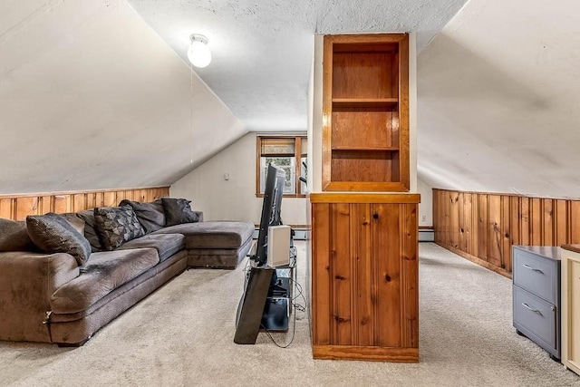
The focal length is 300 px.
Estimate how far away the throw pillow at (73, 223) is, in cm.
284.3
